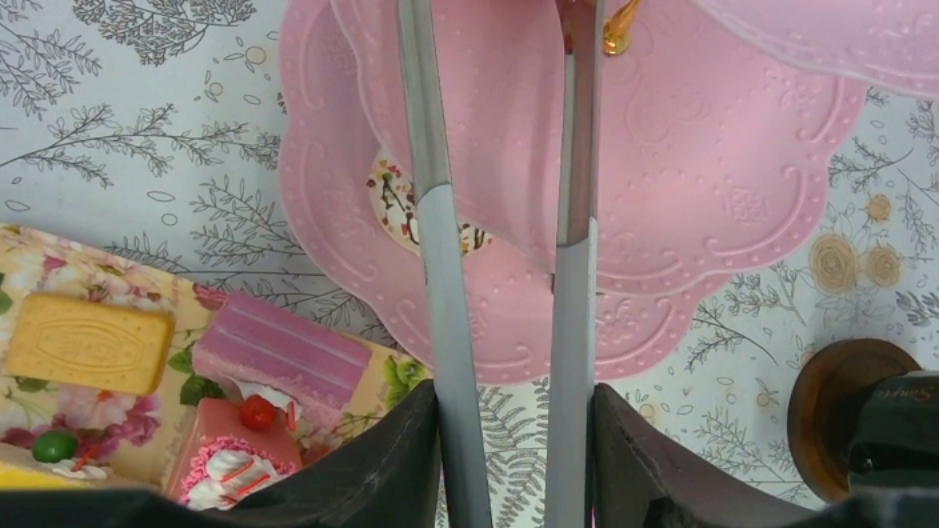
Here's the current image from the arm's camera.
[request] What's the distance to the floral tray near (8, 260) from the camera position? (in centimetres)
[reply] It's about 24.3 centimetres away.
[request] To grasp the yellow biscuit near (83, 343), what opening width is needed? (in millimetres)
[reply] Around 35 millimetres across.
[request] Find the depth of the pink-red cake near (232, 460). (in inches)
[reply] The depth is 8.5 inches.
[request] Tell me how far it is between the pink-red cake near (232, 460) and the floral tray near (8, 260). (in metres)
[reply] It's about 0.138 metres.
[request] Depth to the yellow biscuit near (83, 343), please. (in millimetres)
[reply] Roughly 241 millimetres.
